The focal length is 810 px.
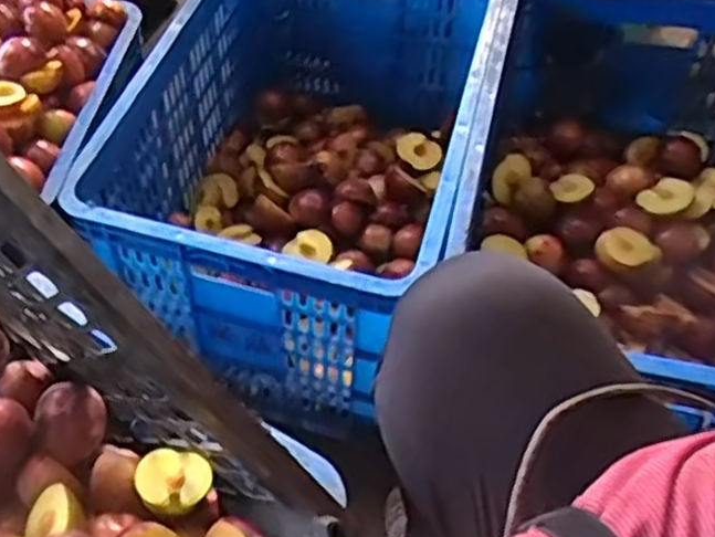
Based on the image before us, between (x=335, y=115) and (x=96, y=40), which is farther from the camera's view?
(x=335, y=115)

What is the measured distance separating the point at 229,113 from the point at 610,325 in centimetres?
58.5

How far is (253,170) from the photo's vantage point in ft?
3.432

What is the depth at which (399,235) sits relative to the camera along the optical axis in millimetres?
1046

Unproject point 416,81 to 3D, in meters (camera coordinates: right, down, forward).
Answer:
(0.085, -0.275, 1.187)

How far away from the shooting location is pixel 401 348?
1.618 ft

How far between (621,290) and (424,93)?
16.60 inches

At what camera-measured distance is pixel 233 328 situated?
0.849 metres

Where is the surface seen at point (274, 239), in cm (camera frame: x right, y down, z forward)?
(-10.6, -3.7, 101.7)

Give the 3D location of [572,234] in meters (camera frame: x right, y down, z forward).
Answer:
(0.253, -0.040, 0.977)

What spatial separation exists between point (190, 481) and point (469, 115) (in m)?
0.477

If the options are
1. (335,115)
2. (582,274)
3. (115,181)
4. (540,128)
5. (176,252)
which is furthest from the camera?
(335,115)

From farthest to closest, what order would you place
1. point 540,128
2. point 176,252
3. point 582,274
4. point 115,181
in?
point 540,128, point 582,274, point 115,181, point 176,252

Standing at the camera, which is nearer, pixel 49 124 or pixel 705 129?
pixel 49 124

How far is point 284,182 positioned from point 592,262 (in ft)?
1.267

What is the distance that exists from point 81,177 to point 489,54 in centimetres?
46.6

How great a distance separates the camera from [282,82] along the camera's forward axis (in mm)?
1284

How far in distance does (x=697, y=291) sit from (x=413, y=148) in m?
0.418

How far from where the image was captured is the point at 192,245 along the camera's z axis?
2.383 ft

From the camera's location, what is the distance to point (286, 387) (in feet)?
2.947

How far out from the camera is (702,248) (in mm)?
996

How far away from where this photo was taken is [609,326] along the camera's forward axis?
0.924 m

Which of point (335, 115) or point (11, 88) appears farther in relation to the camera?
point (335, 115)
